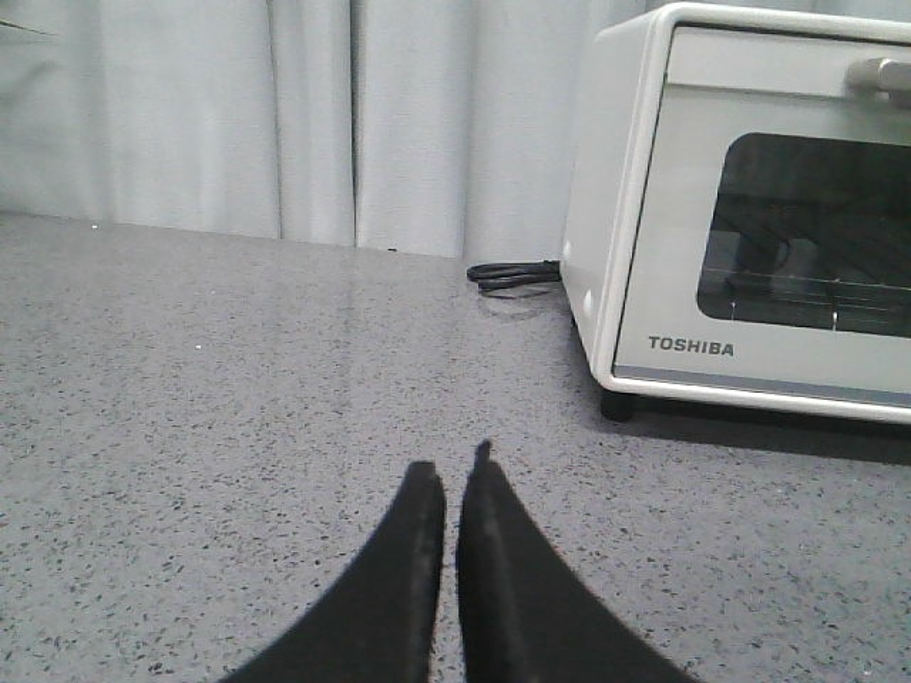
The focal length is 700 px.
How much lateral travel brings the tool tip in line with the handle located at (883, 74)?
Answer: The sideways correction needed to align the end effector with the handle located at (883, 74) is 6.9 inches to the right.
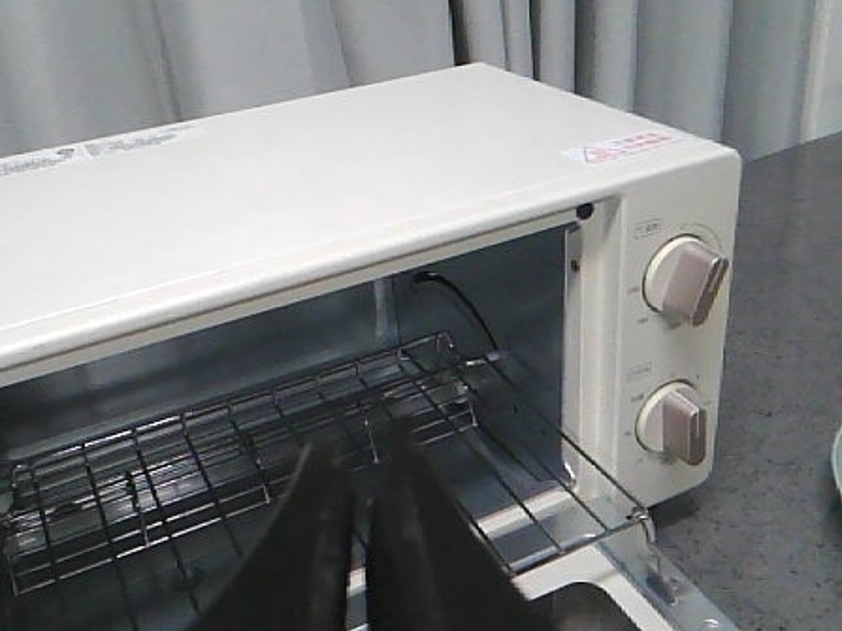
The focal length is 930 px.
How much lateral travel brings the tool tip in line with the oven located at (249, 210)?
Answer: The sideways correction needed to align the end effector with the oven located at (249, 210) is 1.6 inches to the left.
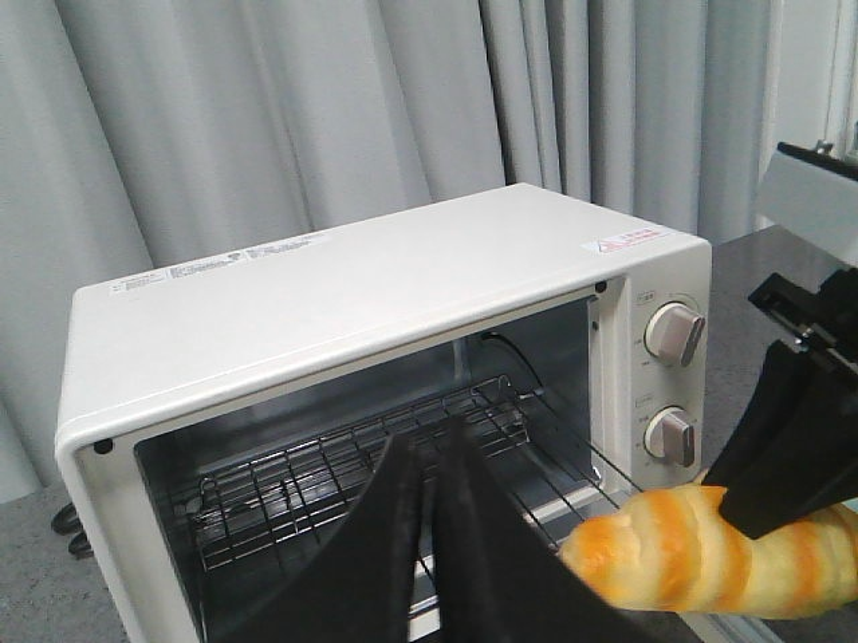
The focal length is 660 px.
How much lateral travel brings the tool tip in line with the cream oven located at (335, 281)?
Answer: The sideways correction needed to align the end effector with the cream oven located at (335, 281) is 2.0 inches to the left.
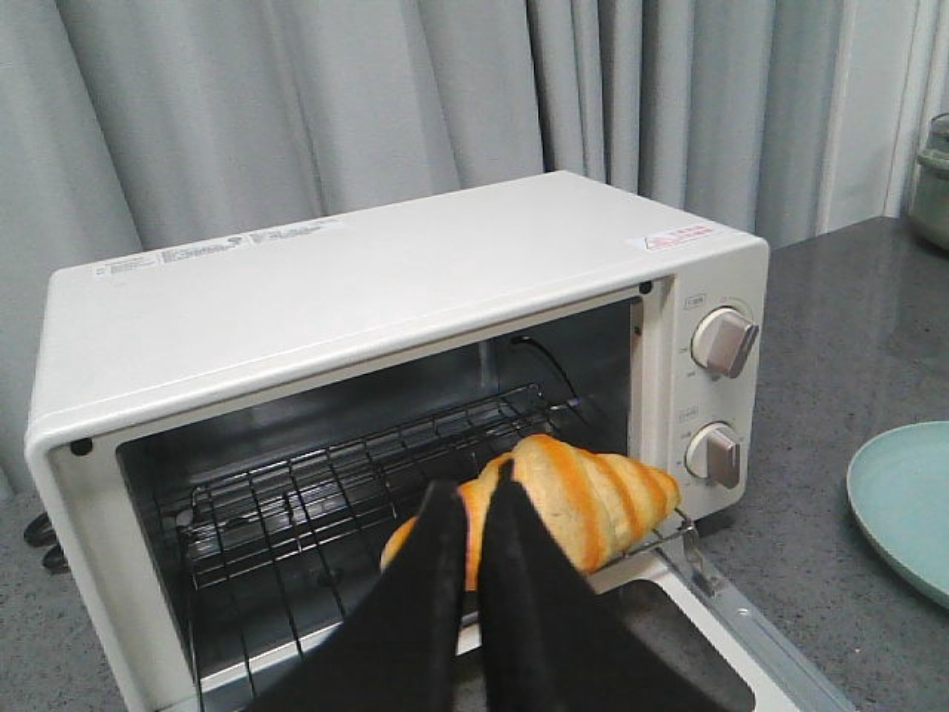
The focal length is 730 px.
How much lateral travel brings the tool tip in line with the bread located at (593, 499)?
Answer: The sideways correction needed to align the end effector with the bread located at (593, 499) is 2.3 inches to the right.
